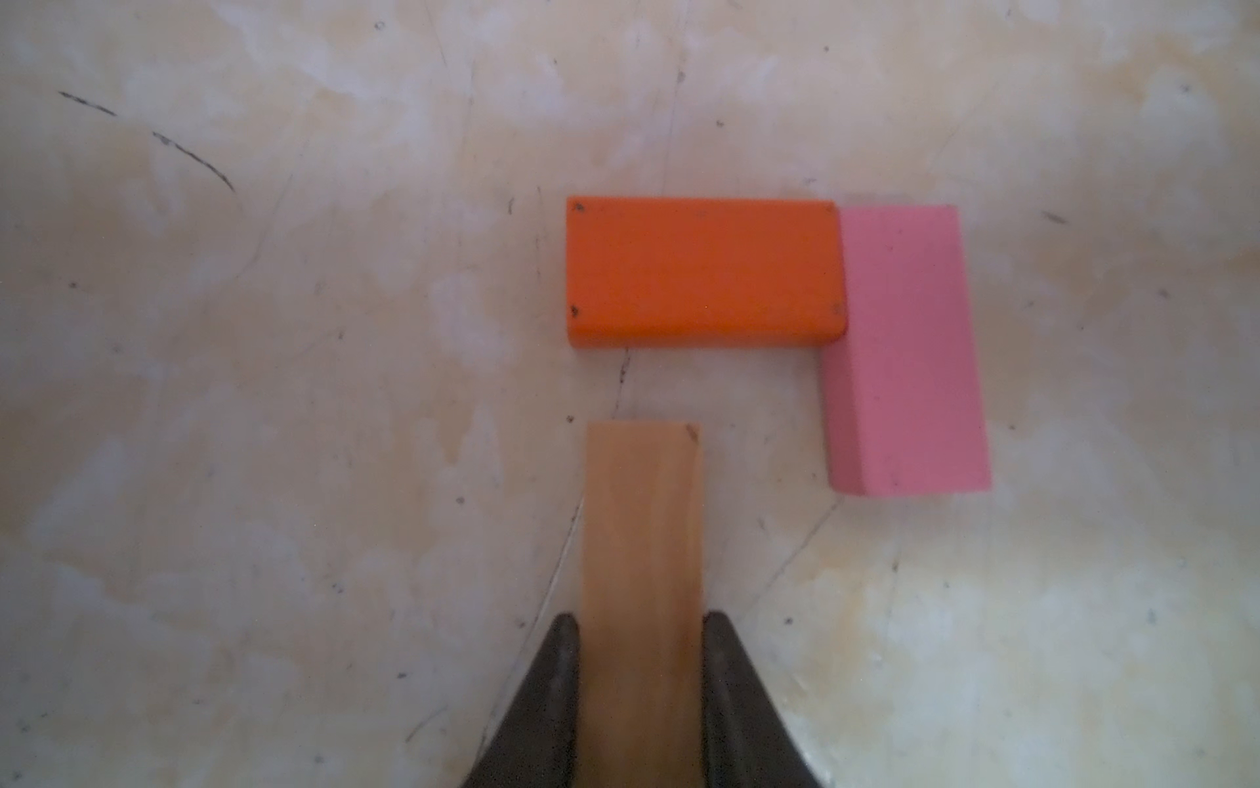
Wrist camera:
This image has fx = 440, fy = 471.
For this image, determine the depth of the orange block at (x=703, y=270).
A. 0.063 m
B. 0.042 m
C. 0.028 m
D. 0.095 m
D

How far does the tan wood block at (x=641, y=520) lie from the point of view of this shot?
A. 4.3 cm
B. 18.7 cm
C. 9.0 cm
C

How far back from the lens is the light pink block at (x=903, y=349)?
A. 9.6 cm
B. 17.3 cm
A

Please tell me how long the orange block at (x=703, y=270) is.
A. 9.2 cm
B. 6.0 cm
B

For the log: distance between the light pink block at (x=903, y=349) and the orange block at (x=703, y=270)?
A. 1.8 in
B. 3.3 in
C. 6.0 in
A

